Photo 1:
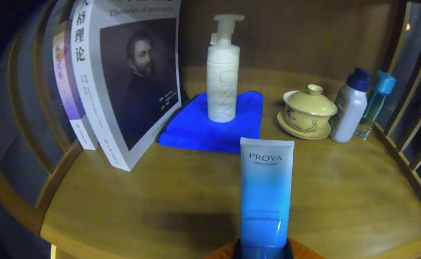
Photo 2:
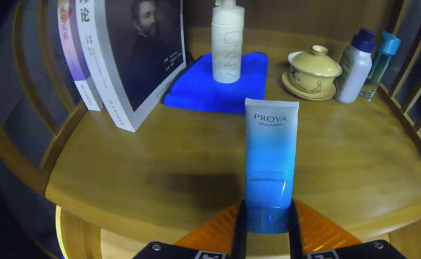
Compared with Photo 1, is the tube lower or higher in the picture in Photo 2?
higher
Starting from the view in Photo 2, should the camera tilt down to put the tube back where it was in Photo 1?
no
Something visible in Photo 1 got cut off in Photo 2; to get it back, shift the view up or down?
up
